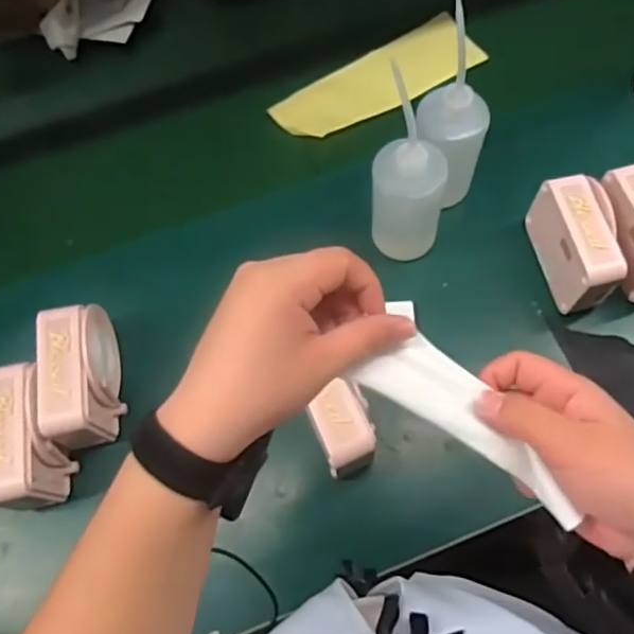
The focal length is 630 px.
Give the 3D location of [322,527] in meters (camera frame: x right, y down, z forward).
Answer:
(0.007, 0.213, 0.657)

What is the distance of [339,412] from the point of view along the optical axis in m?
0.577

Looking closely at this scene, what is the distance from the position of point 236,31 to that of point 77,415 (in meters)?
0.569

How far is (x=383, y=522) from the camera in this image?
66.2 centimetres

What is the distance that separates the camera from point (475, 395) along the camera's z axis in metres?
0.365

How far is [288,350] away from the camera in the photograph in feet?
1.074

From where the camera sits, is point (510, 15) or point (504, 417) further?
point (510, 15)

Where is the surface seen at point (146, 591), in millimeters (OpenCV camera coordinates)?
(-86, 139, 335)

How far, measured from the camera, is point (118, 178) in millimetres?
859

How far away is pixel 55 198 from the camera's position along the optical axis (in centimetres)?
84.7

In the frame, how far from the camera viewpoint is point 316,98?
81.1 centimetres

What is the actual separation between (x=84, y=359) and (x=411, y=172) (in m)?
0.363

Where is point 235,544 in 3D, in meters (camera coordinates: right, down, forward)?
(-0.078, 0.220, 0.634)

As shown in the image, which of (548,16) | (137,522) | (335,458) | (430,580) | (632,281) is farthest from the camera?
(548,16)

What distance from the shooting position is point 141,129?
33.59 inches

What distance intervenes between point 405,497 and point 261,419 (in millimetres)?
380

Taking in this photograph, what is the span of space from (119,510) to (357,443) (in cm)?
27.4

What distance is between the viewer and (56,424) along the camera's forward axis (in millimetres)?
603

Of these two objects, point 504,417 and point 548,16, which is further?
point 548,16

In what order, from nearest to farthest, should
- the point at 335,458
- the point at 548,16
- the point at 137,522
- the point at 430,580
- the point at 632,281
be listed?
the point at 137,522 < the point at 430,580 < the point at 335,458 < the point at 632,281 < the point at 548,16

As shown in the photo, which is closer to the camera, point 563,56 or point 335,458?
point 335,458

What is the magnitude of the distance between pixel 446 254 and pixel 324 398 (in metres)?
0.251

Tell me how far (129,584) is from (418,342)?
0.658 feet
